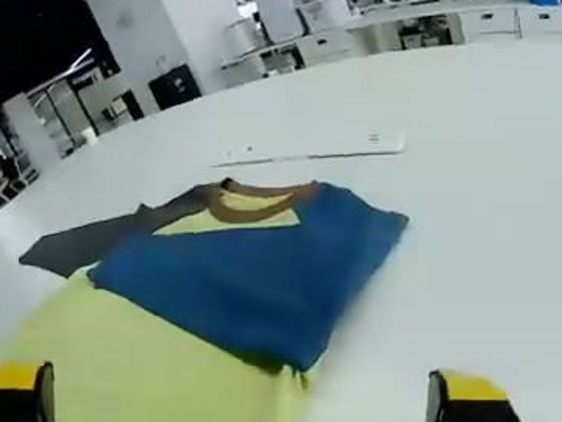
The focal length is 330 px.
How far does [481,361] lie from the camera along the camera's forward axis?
142mm

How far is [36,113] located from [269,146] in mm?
6016

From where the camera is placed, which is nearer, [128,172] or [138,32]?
[128,172]

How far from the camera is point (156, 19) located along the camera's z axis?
7.582 ft

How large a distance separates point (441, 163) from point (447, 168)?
11mm

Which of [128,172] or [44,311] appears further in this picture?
[128,172]

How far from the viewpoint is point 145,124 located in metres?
1.218

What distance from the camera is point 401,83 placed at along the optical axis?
558 millimetres

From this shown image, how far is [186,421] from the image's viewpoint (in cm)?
16.4

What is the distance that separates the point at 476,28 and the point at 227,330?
2184 mm

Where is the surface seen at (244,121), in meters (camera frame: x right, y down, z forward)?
(-0.075, -0.191, 0.680)

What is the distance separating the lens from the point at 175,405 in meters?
0.176

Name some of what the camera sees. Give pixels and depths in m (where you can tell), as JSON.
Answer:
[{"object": "garment", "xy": [172, 410], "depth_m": 0.173}, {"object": "worktop", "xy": [531, 161]}]

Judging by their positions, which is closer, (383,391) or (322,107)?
(383,391)

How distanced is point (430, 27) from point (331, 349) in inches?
187.93

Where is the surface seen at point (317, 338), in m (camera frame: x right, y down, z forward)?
(0.023, 0.074, 0.183)

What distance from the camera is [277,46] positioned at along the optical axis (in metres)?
2.215

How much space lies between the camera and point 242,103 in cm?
82.6
